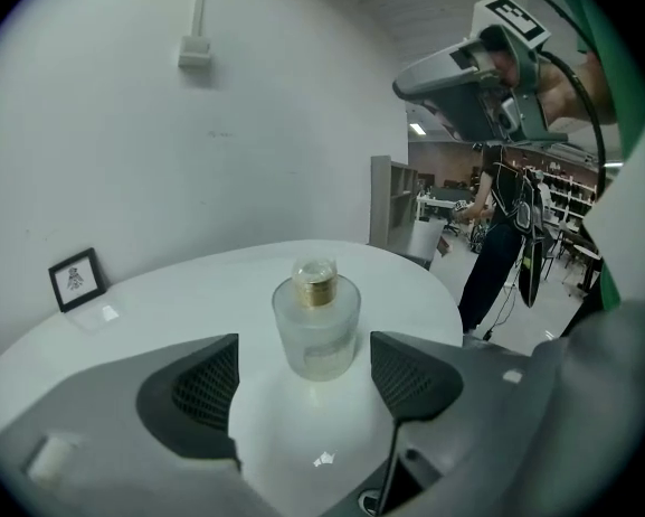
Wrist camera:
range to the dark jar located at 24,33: Dark jar not found.
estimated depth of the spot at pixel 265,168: 51.0cm.
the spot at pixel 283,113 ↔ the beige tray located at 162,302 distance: Not in this picture.
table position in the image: 176,295
